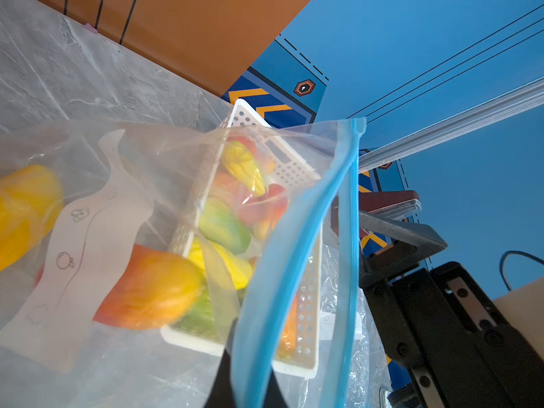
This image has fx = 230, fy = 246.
**Say which is nearer to the lens: the spot at pixel (503, 118) or the spot at pixel (98, 34).**
That would be the spot at pixel (98, 34).

**How distant is the spot at pixel (98, 34) from the spot at pixel (468, 150)?**
It comes to 90 cm.

**Would you say the spot at pixel (225, 103) sits under 20 cm away from the camera? Write 1 for yes and 0 for no.**
0

**How far apart are the spot at pixel (503, 118) and the spot at pixel (446, 375) in real space, point to point?**
My estimate is 78 cm.

